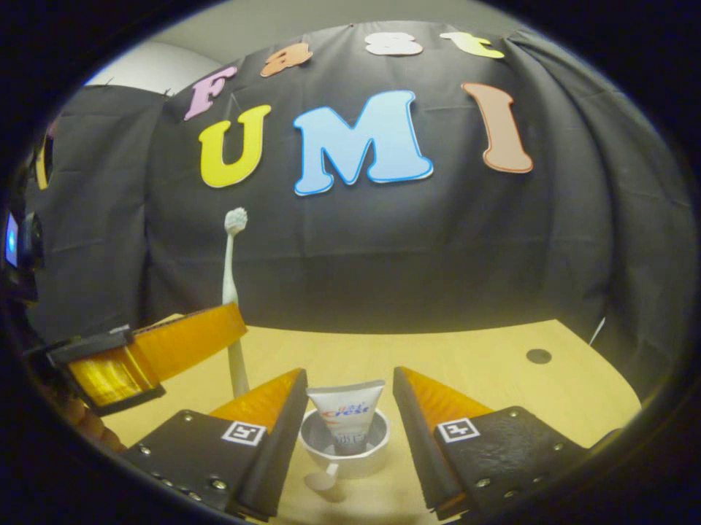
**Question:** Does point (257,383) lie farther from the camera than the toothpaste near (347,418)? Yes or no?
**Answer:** Yes.

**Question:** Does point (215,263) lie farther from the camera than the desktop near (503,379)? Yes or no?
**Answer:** Yes.

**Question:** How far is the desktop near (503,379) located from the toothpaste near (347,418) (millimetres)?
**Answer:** About 303 millimetres.

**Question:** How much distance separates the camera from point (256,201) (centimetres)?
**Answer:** About 60.8 centimetres.

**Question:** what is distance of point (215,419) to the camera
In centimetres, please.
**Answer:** About 6.2 centimetres.

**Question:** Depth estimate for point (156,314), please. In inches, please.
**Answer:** About 25.6 inches.

